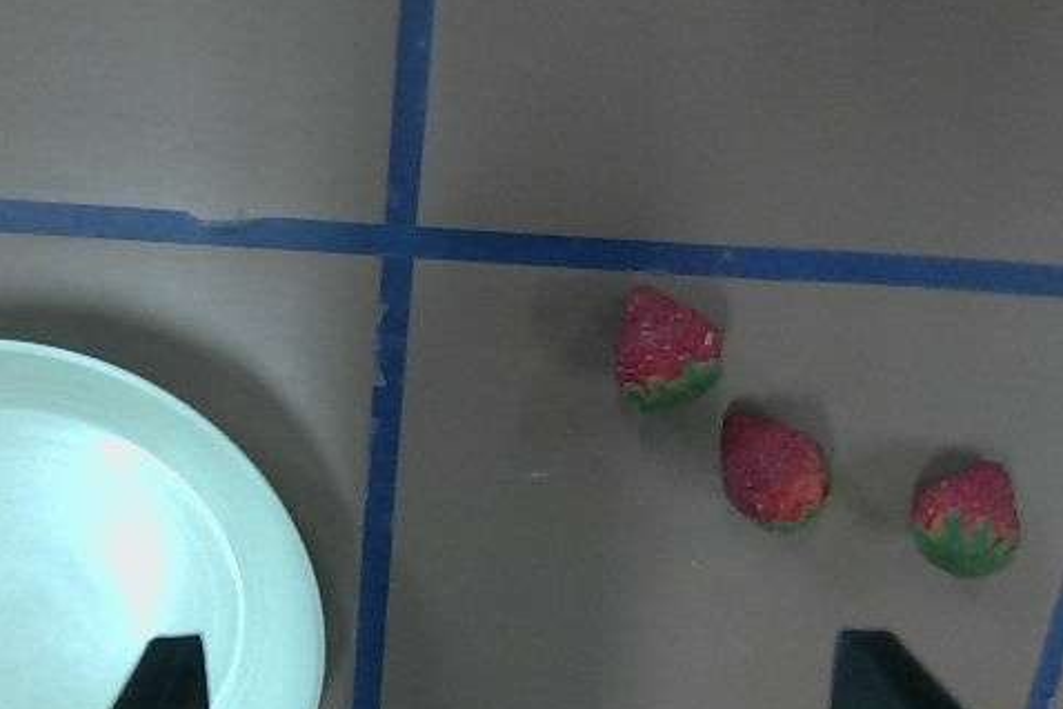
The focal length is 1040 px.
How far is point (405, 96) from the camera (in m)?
0.301
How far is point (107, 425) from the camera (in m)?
0.315
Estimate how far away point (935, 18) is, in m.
0.297
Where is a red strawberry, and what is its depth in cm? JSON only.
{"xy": [670, 347], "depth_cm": 29.8}
